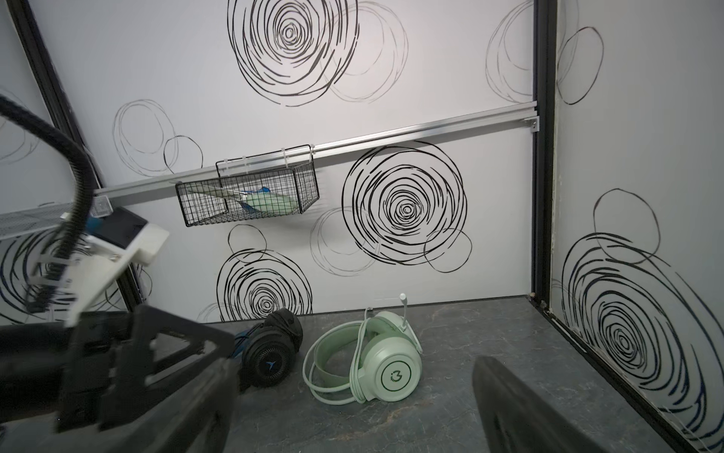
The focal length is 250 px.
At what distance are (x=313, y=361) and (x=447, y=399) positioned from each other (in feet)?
0.90

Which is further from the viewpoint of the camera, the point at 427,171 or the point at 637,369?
the point at 427,171

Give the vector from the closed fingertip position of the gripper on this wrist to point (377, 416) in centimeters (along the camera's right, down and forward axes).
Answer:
(3.9, 24.0, 31.3)

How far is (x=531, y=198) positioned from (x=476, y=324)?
1.033ft

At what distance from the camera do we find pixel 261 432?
1.365ft

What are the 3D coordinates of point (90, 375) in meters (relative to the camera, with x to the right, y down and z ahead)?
(-0.170, 0.091, 0.162)

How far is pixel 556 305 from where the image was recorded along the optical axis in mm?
616

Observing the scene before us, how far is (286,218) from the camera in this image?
2.379 ft

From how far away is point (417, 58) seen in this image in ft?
1.88

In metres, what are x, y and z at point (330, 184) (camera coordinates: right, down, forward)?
(-0.064, -0.101, 0.681)

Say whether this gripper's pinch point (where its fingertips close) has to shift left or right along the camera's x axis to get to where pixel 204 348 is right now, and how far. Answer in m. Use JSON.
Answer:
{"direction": "left", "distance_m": 0.129}

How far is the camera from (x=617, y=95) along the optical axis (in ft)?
1.30

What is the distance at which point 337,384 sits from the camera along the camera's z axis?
477 millimetres

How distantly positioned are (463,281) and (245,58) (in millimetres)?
773

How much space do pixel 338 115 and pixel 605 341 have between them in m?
0.70

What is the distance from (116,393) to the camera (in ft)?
0.51

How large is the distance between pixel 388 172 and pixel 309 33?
355 mm

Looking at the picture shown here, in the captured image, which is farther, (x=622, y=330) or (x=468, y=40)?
(x=468, y=40)

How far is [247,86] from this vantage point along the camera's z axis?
2.100ft

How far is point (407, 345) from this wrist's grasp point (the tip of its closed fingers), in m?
0.36

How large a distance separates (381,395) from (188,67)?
0.82 meters

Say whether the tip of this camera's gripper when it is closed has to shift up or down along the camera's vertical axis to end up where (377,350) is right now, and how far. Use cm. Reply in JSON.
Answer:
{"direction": "down", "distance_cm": 14.1}

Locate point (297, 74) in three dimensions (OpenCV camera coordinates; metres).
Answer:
(-0.137, -0.342, 0.617)

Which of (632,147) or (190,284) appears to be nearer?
(632,147)

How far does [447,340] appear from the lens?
21.19 inches

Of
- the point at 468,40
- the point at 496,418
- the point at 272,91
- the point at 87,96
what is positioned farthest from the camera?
the point at 87,96

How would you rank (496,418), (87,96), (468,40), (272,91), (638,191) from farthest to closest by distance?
(87,96), (272,91), (468,40), (638,191), (496,418)
